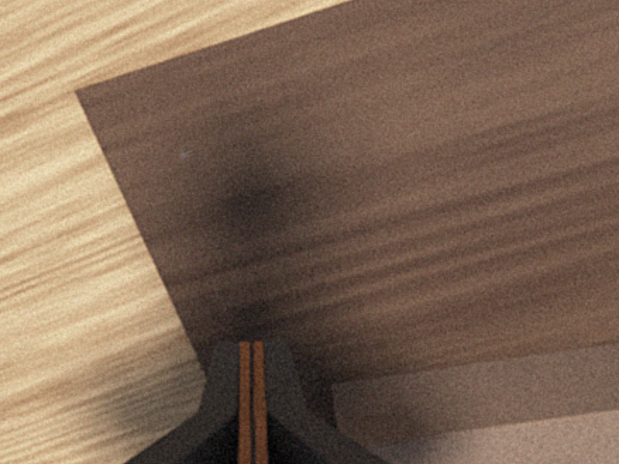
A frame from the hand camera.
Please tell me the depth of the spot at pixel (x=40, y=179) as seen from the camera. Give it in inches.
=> 4.7
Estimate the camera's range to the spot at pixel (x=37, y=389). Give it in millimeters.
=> 148
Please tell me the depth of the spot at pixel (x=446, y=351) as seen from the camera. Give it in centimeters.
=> 15.1
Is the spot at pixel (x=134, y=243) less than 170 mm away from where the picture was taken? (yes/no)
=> yes
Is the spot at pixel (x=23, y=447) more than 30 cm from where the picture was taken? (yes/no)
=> no
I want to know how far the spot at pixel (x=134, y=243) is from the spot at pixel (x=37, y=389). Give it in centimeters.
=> 5.3
